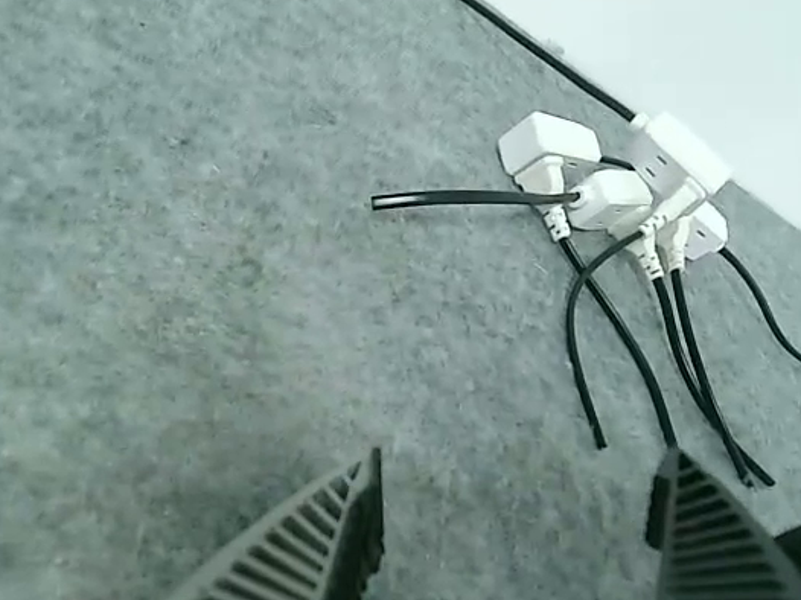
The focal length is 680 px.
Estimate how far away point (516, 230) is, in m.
0.332
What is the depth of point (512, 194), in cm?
29.9
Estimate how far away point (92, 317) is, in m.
0.186
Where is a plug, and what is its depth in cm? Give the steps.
Pixel: (614, 203)
Edge pixels: (603, 228), (619, 169)
Size in the image = √((619 - 603)² + (228 - 169)²) = 61 px
Physical size ≈ 3.2 cm
Depth = focal length × physical size / size in the image = 680 × 3.2 / 61 = 35.7 cm
